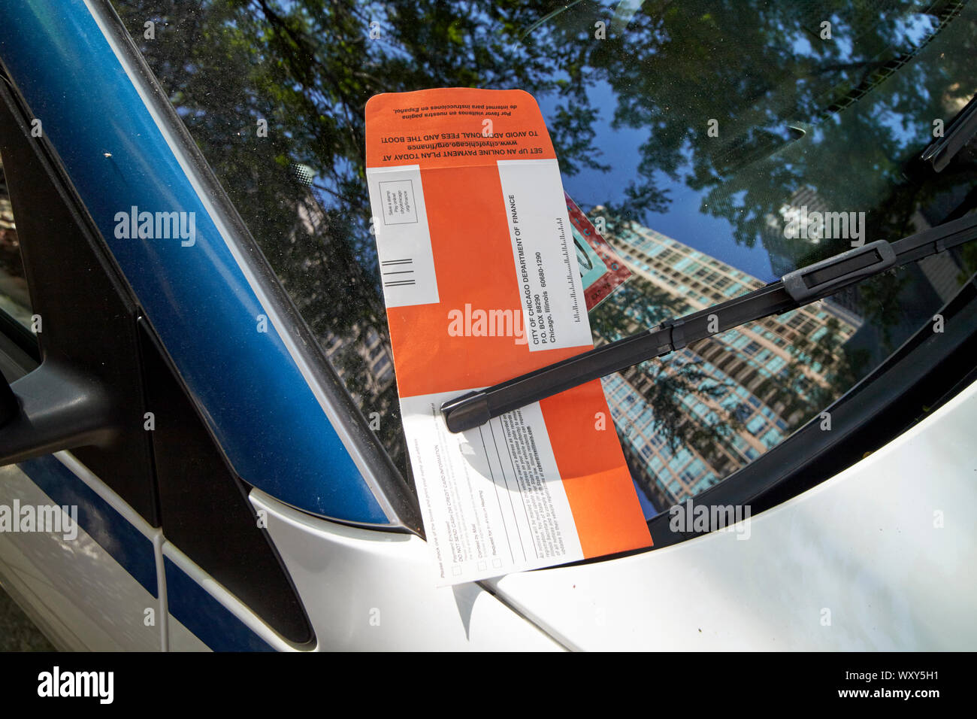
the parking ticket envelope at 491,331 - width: 0.095m
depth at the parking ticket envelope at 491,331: 0.406m
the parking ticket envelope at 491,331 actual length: 0.235m
